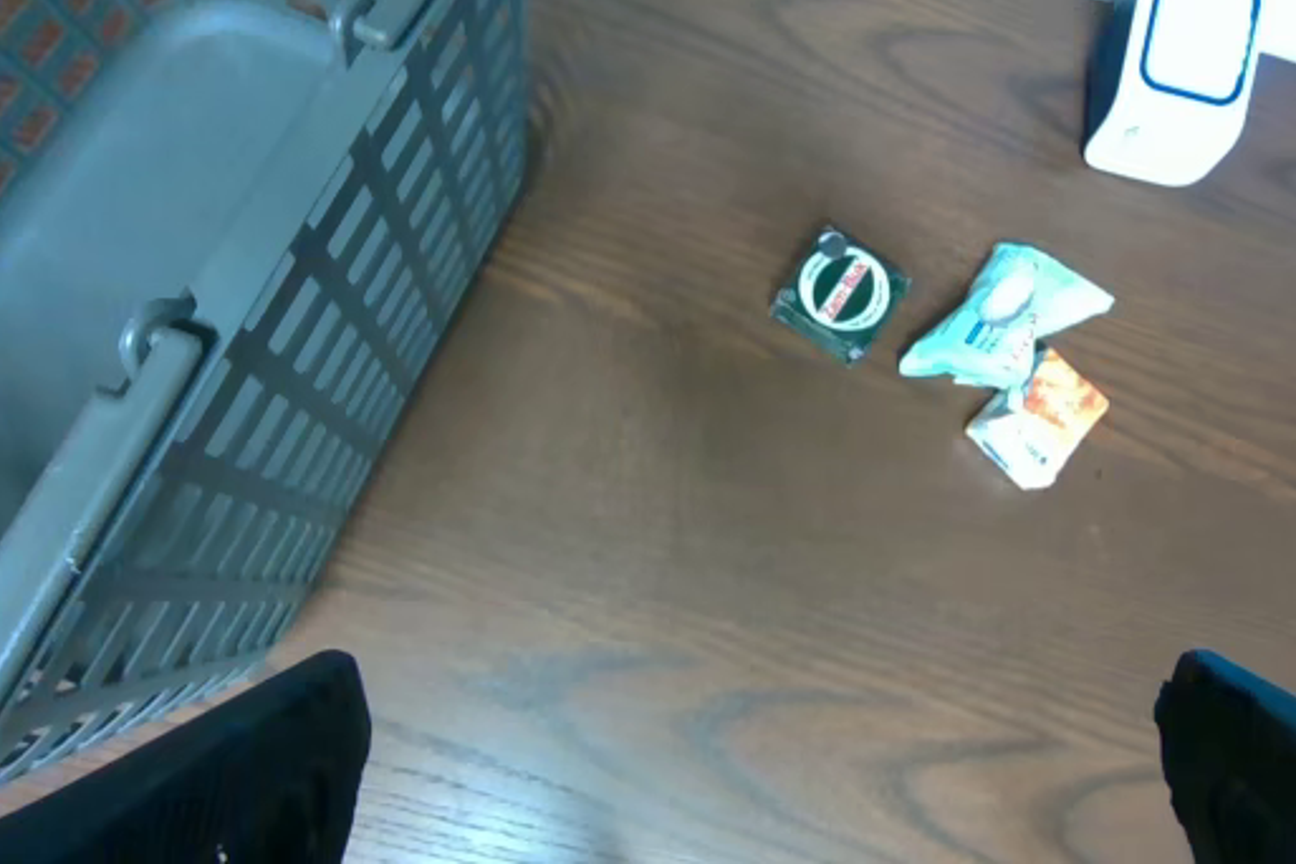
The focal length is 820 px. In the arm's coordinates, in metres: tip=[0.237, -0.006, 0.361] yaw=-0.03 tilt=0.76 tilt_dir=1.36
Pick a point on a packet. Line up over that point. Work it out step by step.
Packet: at (1034, 296)
Spot straight below the gripper: (637, 663)
Error right in the image ~ 0.225 m
Error up in the image ~ 0.214 m
Image right, in the arm's axes = (cos(yaw), sin(yaw)) = (cos(-0.03), sin(-0.03)) = (1.000, -0.030)
Image up, in the arm's axes = (-sin(yaw), cos(yaw)) = (0.030, 1.000)
Move = error right * image right + error up * image up = 0.225 * (1.000, -0.030) + 0.214 * (0.030, 1.000) = (0.231, 0.207) m
Goal = tip + move = (0.237, -0.006) + (0.231, 0.207) = (0.468, 0.201) m
Distance to move = sqrt(0.231**2 + 0.207**2) = 0.310 m
Lined up before moving (within 0.02 m)? 0.310 >= 0.02, so no
